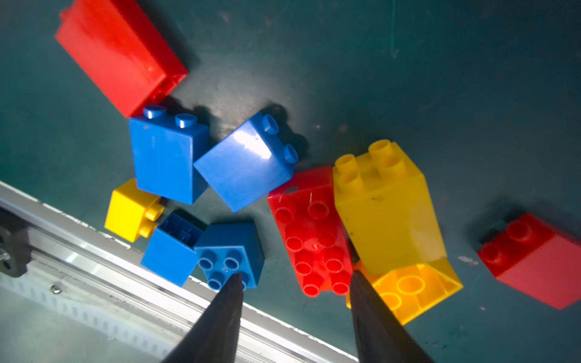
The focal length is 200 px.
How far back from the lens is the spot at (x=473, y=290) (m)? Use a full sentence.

The camera sees the spot at (x=473, y=290) at a depth of 0.128 metres.

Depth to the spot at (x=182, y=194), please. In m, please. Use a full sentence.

From where the picture was taken, the spot at (x=182, y=194) is about 0.111 metres away.

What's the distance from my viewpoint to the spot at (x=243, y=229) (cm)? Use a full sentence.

The spot at (x=243, y=229) has a depth from the camera of 12.5 centimetres.

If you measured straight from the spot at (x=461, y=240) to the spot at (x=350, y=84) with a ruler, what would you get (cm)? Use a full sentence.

The real-world distance between the spot at (x=461, y=240) and the spot at (x=350, y=84) is approximately 10.3 centimetres.

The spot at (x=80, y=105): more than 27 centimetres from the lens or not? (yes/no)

No.

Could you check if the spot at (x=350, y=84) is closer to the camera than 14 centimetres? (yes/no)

Yes.

